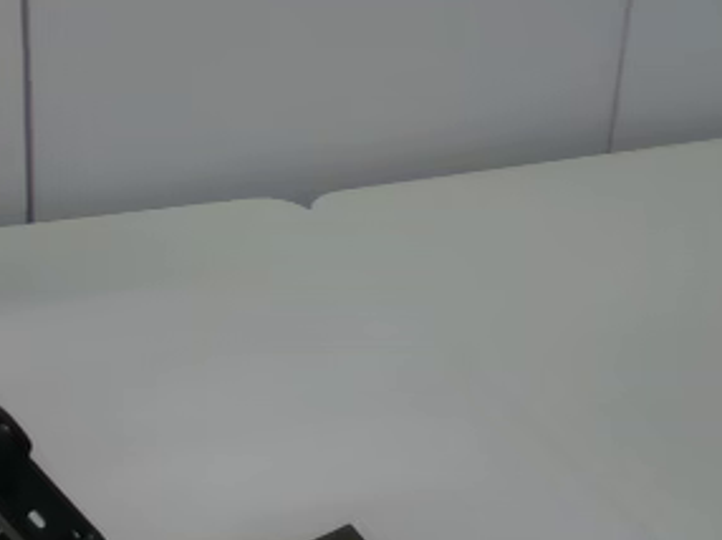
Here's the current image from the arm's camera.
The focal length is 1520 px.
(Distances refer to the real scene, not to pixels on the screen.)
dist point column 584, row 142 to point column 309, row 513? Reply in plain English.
roughly 44.6 centimeters
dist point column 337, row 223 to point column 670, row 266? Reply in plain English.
roughly 18.1 centimeters
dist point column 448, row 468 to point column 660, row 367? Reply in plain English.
roughly 14.1 centimeters
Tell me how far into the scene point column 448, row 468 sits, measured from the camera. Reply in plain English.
63.7 centimeters.
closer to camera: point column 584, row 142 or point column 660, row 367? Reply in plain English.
That's point column 660, row 367.
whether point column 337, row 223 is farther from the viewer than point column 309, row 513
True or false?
true
